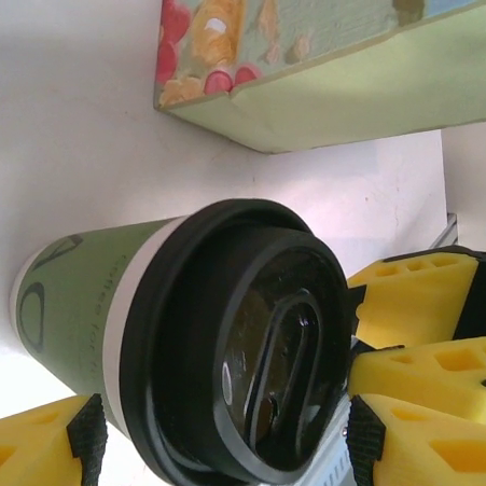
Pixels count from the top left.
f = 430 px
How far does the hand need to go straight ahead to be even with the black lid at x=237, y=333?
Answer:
0.8 in.
